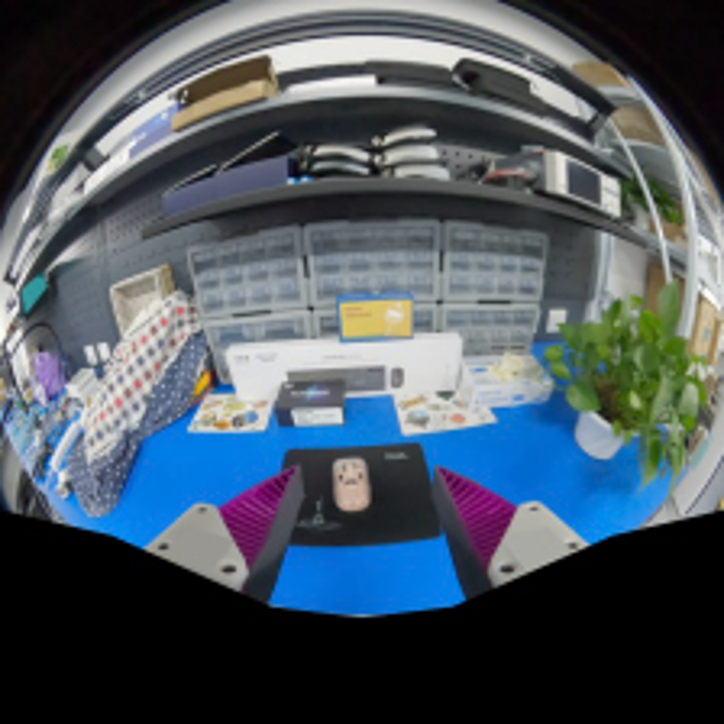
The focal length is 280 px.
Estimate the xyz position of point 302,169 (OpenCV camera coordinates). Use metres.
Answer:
(-0.114, -0.360, 0.435)

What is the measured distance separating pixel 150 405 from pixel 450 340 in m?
0.728

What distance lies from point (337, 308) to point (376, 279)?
115 millimetres

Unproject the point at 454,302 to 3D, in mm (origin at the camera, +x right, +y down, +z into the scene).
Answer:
(210, -135, 619)

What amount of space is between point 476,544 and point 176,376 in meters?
0.717

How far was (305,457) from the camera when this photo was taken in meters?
0.505

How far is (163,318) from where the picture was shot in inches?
23.03

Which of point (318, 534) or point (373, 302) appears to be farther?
point (373, 302)

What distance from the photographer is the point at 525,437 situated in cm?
50.0

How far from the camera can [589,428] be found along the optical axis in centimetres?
40.9

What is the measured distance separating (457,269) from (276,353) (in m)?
0.441

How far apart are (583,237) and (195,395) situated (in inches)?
51.09

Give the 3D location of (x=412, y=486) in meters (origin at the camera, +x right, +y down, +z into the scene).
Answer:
(0.083, 0.210, 0.436)

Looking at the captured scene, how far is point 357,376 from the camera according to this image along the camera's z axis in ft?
2.076

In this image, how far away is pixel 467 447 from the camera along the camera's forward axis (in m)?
0.500

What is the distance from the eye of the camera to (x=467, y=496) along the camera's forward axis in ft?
0.387

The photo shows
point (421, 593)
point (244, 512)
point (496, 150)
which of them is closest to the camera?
point (244, 512)

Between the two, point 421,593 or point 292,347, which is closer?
point 421,593

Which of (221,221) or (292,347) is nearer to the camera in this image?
(292,347)

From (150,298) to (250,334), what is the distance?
1.541 feet

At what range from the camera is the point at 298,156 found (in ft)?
1.442

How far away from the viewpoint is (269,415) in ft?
2.034

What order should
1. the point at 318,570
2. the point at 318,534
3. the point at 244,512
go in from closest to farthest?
the point at 244,512 → the point at 318,570 → the point at 318,534
